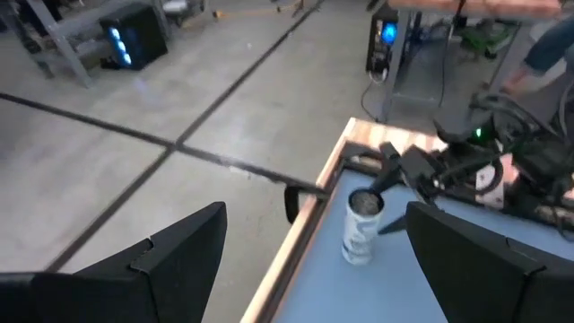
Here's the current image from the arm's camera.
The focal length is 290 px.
the slim silver canned beverage physical width: 50 millimeters
